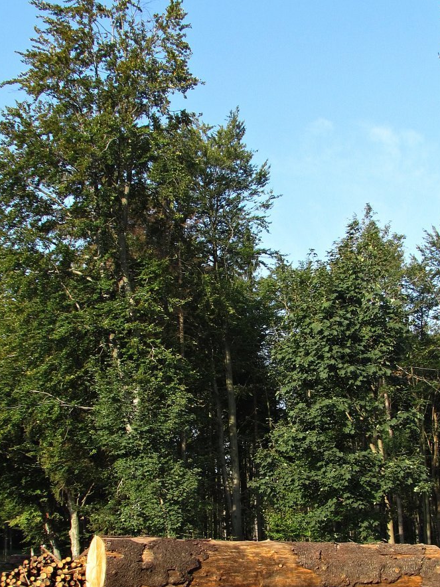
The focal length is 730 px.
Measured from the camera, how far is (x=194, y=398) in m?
22.4

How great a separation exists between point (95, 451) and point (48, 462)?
236cm

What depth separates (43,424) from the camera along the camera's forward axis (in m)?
23.1

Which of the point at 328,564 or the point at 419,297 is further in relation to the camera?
the point at 419,297

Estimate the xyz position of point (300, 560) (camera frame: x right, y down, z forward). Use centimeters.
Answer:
(91, 304, 794)

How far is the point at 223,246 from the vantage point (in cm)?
2814

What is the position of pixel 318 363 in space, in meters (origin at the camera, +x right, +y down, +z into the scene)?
(2.71, 1.93, 19.79)

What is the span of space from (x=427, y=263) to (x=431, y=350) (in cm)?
372

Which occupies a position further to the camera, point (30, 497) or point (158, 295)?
point (30, 497)

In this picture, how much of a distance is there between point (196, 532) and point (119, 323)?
21.7 ft

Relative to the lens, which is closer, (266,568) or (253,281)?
(266,568)

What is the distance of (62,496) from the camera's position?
2895 centimetres

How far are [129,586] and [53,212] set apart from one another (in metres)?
18.2

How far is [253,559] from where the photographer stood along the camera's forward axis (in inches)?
308

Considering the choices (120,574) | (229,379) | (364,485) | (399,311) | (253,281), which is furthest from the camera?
(253,281)

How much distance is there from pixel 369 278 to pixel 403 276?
31.9ft

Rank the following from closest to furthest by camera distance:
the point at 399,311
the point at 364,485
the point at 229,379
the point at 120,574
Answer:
the point at 120,574 < the point at 364,485 < the point at 399,311 < the point at 229,379

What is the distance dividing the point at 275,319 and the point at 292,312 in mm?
4808

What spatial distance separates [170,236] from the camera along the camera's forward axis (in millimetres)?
26596

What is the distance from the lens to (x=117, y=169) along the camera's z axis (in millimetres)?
24242

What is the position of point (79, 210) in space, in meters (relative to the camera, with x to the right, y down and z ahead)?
(-4.44, -2.56, 23.83)

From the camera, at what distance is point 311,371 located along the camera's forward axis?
789 inches

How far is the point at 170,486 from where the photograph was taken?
19.6 metres
